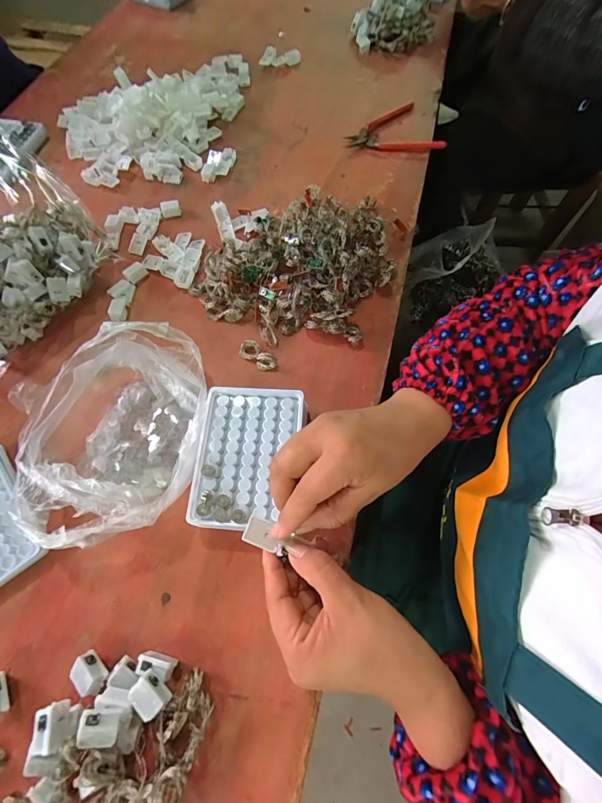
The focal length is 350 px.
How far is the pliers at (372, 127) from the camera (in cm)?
55.2
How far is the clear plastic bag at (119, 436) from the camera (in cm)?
33.8
